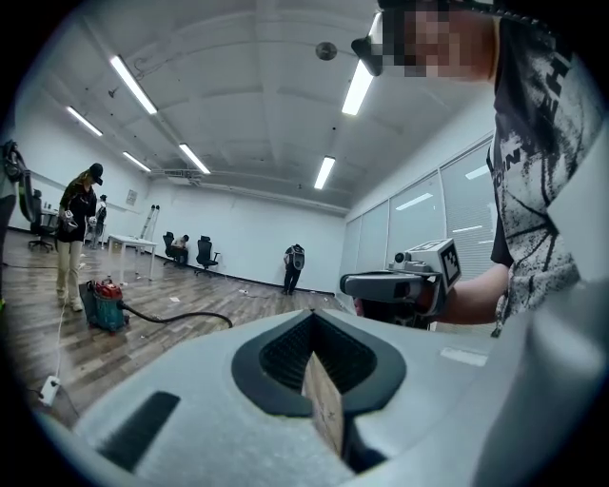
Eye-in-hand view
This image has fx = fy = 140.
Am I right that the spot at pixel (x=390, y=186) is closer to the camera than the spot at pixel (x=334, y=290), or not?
yes
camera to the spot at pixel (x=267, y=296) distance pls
Seen from the camera, the spot at pixel (x=267, y=296) lies at a depth of 3.22 m.
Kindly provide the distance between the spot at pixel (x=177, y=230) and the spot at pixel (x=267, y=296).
Taking depth into account, the spot at pixel (x=177, y=230) and the spot at pixel (x=267, y=296) are 3.96 m apart.
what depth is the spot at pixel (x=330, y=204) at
The camera sees the spot at pixel (x=330, y=204) at a depth of 4.24 m.
